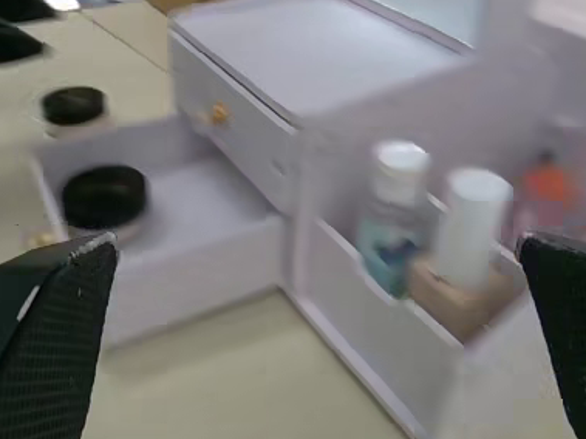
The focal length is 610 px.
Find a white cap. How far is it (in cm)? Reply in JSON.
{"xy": [401, 170], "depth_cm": 25.5}
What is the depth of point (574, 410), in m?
0.088
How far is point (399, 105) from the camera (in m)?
0.298
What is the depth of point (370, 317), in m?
0.275
